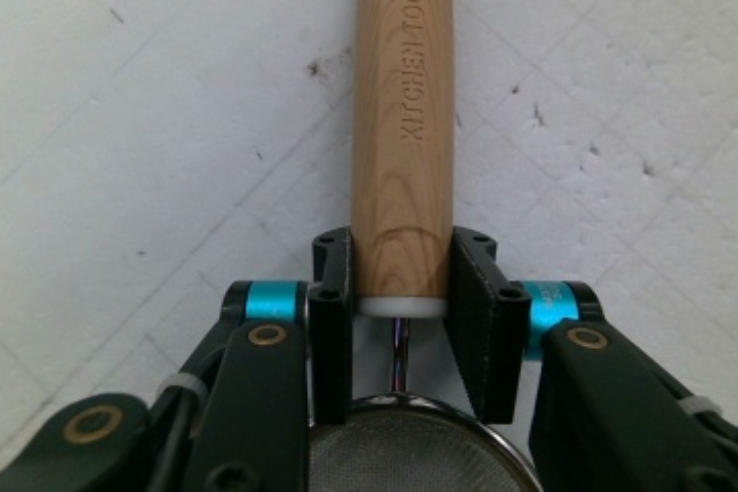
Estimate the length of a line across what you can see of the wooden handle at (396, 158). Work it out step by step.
Physical size: about 1.9 cm
Edge pixels: (353, 158), (452, 158)
Size in the image = 452 - 353 = 99 px
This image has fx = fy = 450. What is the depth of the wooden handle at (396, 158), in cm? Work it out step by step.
Distance from the camera = focal length * physical size / size in the image = 450 * 1.9 / 99 = 8.6 cm
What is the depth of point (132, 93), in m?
0.119
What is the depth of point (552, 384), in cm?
6.6
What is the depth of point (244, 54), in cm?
12.0
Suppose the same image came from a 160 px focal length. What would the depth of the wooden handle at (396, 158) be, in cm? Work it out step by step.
Distance from the camera = focal length * physical size / size in the image = 160 * 1.9 / 99 = 3.1 cm
